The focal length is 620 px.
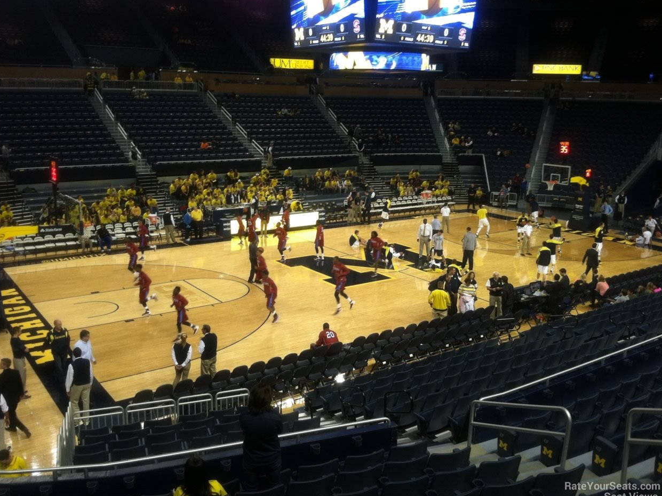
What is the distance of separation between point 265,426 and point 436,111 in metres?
40.3

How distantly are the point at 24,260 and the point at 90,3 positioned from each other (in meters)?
25.4

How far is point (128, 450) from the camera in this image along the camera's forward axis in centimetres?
729

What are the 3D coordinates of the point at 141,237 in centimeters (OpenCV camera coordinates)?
(-694, -37, 2268)

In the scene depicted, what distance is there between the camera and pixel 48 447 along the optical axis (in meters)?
9.92

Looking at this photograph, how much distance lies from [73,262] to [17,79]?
15309mm

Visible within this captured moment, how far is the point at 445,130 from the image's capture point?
1640 inches

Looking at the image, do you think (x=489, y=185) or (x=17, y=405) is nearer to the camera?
(x=17, y=405)

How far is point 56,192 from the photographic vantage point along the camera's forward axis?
24624 mm

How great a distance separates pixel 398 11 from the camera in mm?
26717

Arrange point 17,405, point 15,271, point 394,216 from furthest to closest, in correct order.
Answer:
point 394,216, point 15,271, point 17,405

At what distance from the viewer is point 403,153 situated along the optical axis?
126 feet

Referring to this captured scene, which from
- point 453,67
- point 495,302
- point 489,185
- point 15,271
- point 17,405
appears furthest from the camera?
point 453,67

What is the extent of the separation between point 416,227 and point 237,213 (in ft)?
27.7

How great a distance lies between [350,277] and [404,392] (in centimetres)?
1102

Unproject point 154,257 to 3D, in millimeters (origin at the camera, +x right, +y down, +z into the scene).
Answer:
(-6434, 331, 22606)

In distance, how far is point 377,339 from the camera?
1335 centimetres

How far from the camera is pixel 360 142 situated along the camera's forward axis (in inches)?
1488

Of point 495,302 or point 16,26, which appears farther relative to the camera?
point 16,26

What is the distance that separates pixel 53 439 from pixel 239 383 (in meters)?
3.18

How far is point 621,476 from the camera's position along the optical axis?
5.34 metres

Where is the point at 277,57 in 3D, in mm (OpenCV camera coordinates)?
(-3704, -13090, 42683)

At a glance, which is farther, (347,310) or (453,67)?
(453,67)
